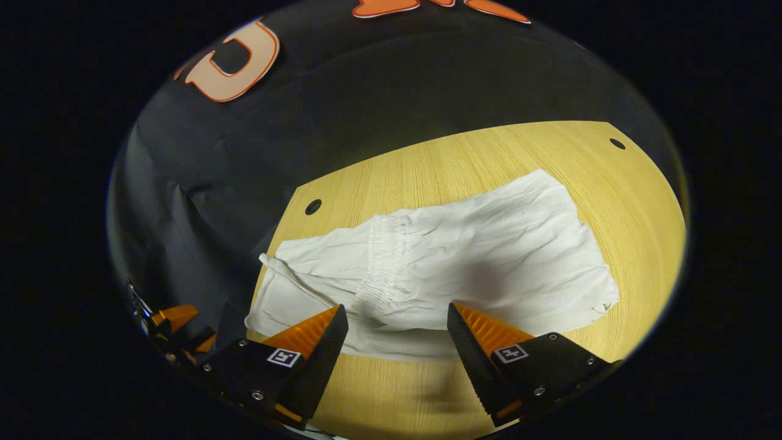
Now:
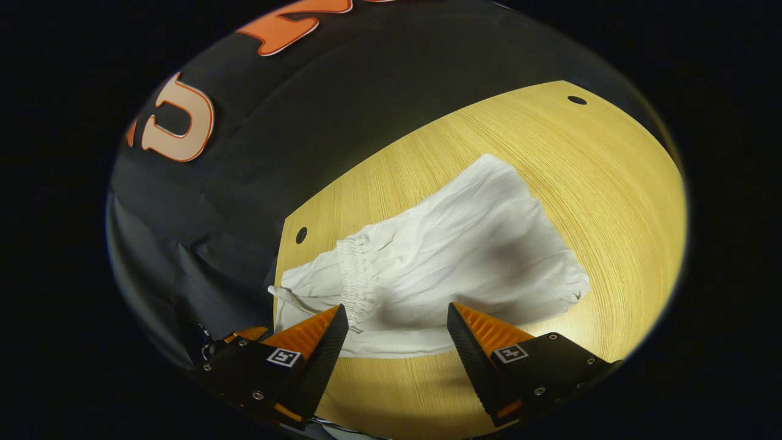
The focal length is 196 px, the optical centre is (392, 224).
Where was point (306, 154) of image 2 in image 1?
[347, 125]
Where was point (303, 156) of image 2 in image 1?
[343, 127]
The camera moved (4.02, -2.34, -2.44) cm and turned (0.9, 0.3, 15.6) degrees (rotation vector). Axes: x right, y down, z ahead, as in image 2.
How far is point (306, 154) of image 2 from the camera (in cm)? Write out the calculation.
Same point in image 1: (347, 125)
Lens distortion: too large to triangulate
Depth by eye ≈ 45.3 cm
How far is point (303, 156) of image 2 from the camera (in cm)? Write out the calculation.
Same point in image 1: (343, 127)
Lens distortion: too large to triangulate
Depth by eye ≈ 45.6 cm
